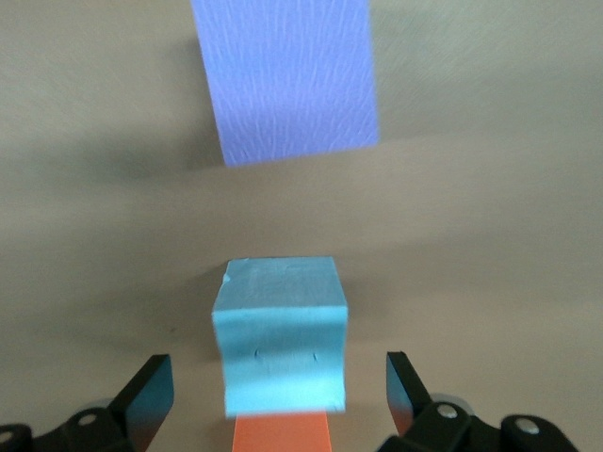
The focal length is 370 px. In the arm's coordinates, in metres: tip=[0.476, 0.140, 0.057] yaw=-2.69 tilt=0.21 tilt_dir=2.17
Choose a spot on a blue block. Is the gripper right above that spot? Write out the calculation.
Blue block: pixel (281, 333)
Where the gripper would land: (279, 360)
Offset right in the picture ≈ 0.001 m
Offset up in the picture ≈ 0.016 m
Picture right, in the arm's axes = (cos(yaw), sin(yaw)) = (cos(-2.69), sin(-2.69)) = (-0.900, -0.436)
Picture up, in the arm's axes = (-sin(yaw), cos(yaw)) = (0.436, -0.900)
Move = offset right * picture right + offset up * picture up = 0.001 * (-0.900, -0.436) + 0.016 * (0.436, -0.900) = (0.006, -0.015) m
Goal = tip + move = (0.476, 0.140) + (0.006, -0.015) = (0.482, 0.125) m
Distance to move = sqrt(0.006^2 + (-0.015)^2) = 0.016 m
Lined up (within 0.02 m)? 0.016 < 0.02, so yes
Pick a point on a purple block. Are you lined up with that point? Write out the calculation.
Purple block: pixel (287, 79)
Where the gripper would land: (279, 360)
Offset right in the picture ≈ 0.007 m
Offset up in the picture ≈ 0.117 m
Picture right, in the arm's axes = (cos(yaw), sin(yaw)) = (cos(-2.69), sin(-2.69)) = (-0.900, -0.436)
Picture up, in the arm's axes = (-sin(yaw), cos(yaw)) = (0.436, -0.900)
Move = offset right * picture right + offset up * picture up = 0.007 * (-0.900, -0.436) + 0.117 * (0.436, -0.900) = (0.045, -0.108) m
Goal = tip + move = (0.476, 0.140) + (0.045, -0.108) = (0.521, 0.032) m
Distance to move = sqrt(0.045^2 + (-0.108)^2) = 0.117 m
Lined up (within 0.02 m)? 0.117 >= 0.02, so no
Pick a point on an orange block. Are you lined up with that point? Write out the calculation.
Orange block: pixel (281, 436)
Where the gripper would land: (279, 360)
Offset right in the picture ≈ -0.004 m
Offset up in the picture ≈ -0.093 m
Picture right, in the arm's axes = (cos(yaw), sin(yaw)) = (cos(-2.69), sin(-2.69)) = (-0.900, -0.436)
Picture up, in the arm's axes = (-sin(yaw), cos(yaw)) = (0.436, -0.900)
Move = offset right * picture right + offset up * picture up = -0.004 * (-0.900, -0.436) + (-0.093) * (0.436, -0.900) = (-0.037, 0.085) m
Goal = tip + move = (0.476, 0.140) + (-0.037, 0.085) = (0.439, 0.225) m
Distance to move = sqrt((-0.037)^2 + 0.085^2) = 0.093 m
Lined up (within 0.02 m)? 0.093 >= 0.02, so no
